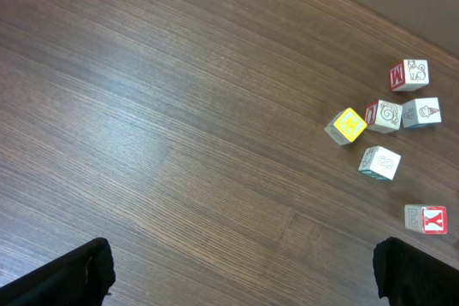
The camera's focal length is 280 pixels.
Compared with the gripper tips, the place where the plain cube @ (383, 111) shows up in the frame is higher.
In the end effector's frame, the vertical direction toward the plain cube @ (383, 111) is down.
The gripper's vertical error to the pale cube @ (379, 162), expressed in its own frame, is 7.4cm down.
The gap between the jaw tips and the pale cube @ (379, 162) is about 26.5cm.
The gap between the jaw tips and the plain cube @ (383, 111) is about 28.6cm.
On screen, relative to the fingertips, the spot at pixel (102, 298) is lower.
